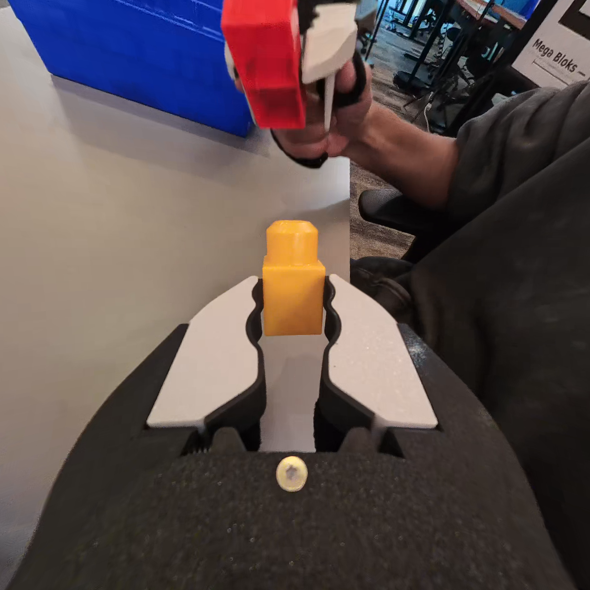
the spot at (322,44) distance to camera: 13.7 centimetres
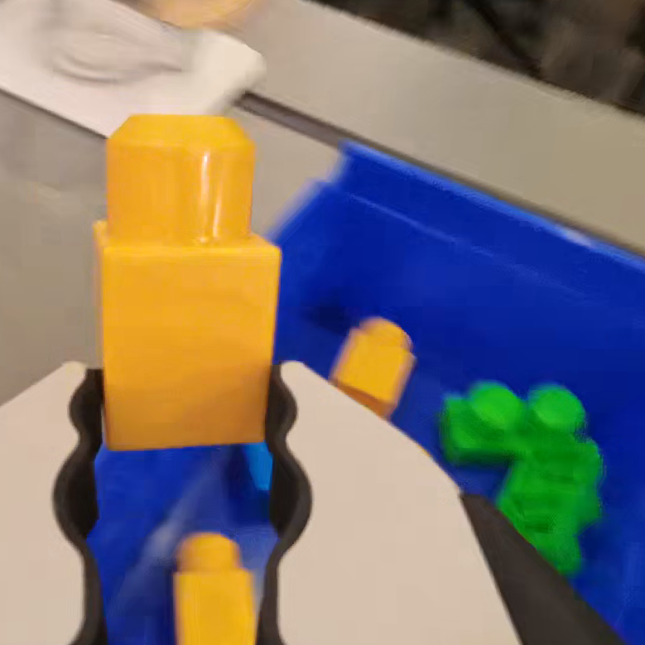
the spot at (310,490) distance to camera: 9.2 centimetres
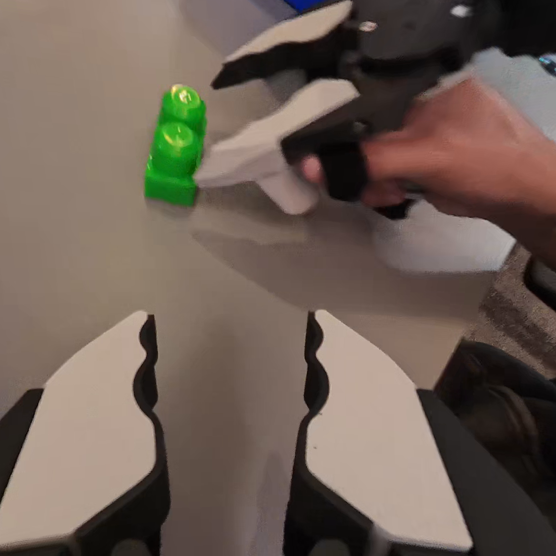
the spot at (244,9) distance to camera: 39.8 centimetres
